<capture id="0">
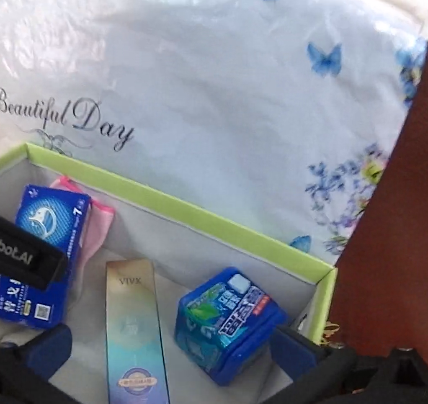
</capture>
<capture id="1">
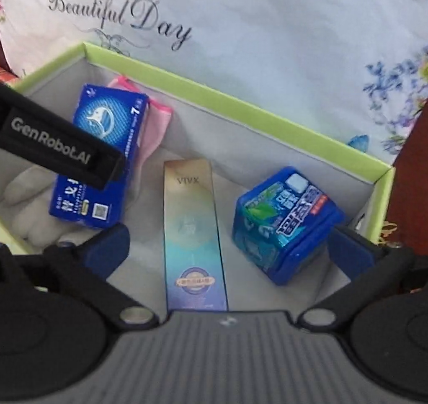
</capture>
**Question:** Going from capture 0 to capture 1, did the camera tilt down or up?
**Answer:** down

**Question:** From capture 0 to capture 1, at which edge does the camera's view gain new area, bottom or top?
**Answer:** bottom

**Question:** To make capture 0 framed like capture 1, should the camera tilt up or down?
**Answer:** down

